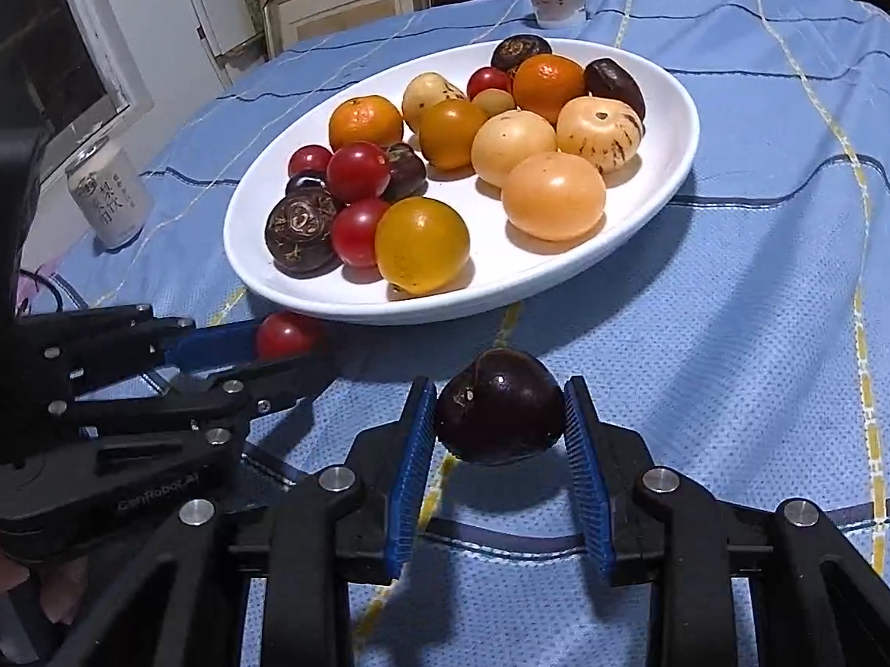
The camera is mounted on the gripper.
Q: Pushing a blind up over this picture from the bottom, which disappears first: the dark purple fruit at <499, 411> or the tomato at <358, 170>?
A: The dark purple fruit.
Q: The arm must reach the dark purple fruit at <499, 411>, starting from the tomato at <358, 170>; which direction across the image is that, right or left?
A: Right.
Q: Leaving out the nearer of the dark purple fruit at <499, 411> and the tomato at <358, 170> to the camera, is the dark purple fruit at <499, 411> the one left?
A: No.
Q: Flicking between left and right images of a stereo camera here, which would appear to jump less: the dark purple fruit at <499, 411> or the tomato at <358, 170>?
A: The tomato.
